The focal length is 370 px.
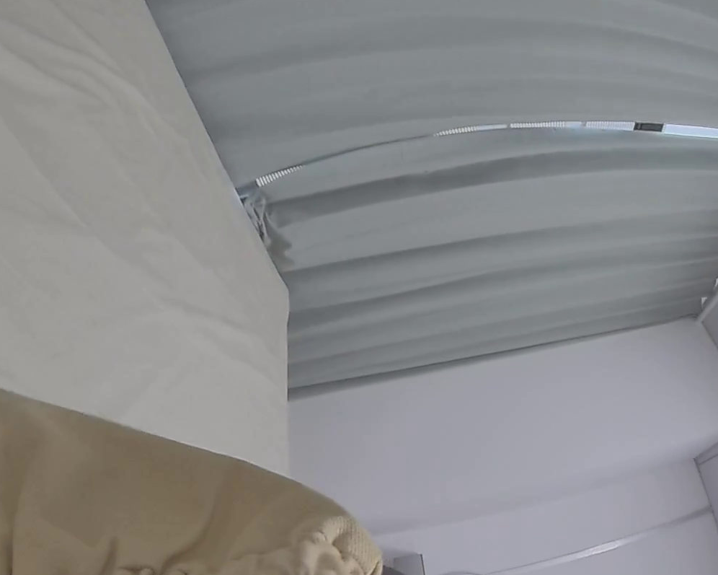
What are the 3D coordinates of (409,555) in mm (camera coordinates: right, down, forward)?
(303, 1550, 1816)

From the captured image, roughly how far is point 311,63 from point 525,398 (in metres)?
1.90

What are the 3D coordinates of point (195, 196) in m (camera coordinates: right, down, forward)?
(-0.406, -0.241, 0.914)

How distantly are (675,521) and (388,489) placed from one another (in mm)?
2141

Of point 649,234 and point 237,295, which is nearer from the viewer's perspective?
point 237,295

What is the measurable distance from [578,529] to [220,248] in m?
2.61

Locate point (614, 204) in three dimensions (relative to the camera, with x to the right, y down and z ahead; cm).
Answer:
(102.5, -38.2, 136.8)

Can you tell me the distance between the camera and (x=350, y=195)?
1341 mm

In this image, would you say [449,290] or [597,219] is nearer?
[597,219]

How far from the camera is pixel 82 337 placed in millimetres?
427

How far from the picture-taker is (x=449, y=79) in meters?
1.07

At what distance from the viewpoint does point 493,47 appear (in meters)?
1.00

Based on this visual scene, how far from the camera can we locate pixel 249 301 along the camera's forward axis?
1126 millimetres

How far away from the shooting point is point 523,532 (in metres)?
1.93

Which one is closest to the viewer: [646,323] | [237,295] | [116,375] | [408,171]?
[116,375]

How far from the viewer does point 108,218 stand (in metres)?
0.55

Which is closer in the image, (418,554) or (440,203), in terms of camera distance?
(440,203)

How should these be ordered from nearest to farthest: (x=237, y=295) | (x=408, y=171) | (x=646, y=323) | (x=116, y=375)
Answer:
(x=116, y=375)
(x=237, y=295)
(x=408, y=171)
(x=646, y=323)

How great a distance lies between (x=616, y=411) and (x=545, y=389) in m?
0.46

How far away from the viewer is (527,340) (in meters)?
2.02

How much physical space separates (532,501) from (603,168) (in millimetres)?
1892

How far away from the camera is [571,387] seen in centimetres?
195.0

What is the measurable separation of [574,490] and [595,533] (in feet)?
1.34
